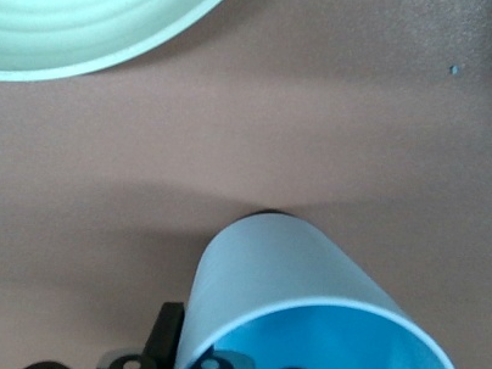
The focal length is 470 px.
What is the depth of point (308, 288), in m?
0.12
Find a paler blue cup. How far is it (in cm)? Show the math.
Location: (279, 297)
Edge pixels: (182, 334), (428, 334)
Apparent size = 428 - 182 = 246 px
Physical size ≈ 6.4 cm
Depth = focal length * physical size / apparent size = 470 * 6.4 / 246 = 12.2 cm
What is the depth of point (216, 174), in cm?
18.2
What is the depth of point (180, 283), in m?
0.20
